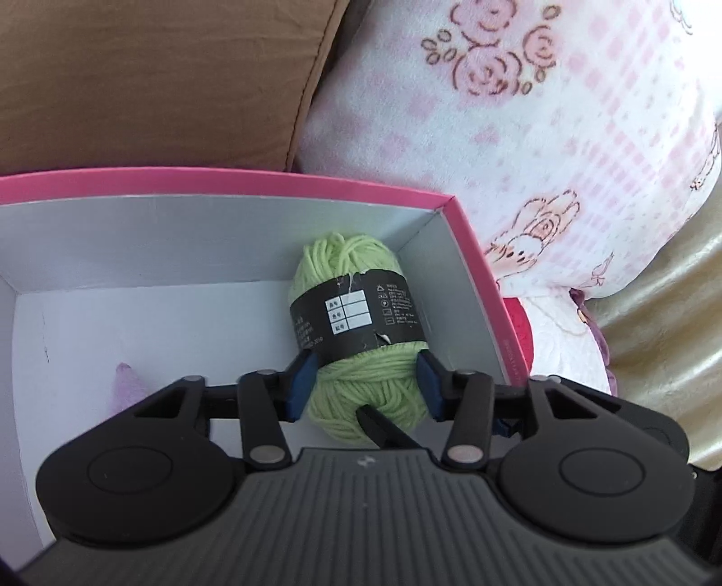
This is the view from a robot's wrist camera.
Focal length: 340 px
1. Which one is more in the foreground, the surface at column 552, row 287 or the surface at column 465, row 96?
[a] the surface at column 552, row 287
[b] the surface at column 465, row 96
[b] the surface at column 465, row 96
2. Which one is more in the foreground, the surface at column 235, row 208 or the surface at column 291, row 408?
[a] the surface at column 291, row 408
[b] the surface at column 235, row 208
[a] the surface at column 291, row 408
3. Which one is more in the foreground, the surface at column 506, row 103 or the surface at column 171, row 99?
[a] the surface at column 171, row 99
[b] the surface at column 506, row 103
[a] the surface at column 171, row 99
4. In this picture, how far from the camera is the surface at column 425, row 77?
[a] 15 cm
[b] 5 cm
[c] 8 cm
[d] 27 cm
[a] 15 cm
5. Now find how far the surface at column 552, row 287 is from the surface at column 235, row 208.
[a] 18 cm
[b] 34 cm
[b] 34 cm
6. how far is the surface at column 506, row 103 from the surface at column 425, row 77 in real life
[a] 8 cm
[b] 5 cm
[b] 5 cm
